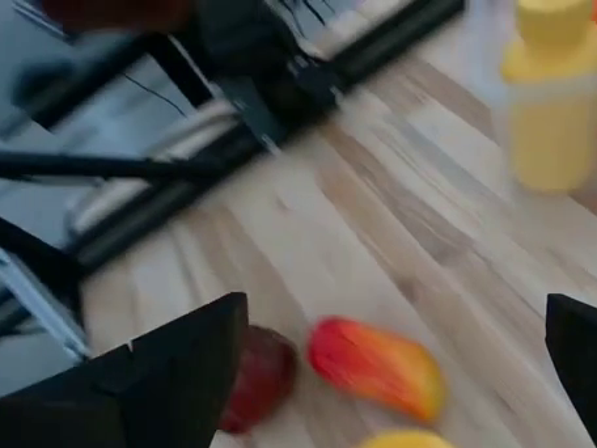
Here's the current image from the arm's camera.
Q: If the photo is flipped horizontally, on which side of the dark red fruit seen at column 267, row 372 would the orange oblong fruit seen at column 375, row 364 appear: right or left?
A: left
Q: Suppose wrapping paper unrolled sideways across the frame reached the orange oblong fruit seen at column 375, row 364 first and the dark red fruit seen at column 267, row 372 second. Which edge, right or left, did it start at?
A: right
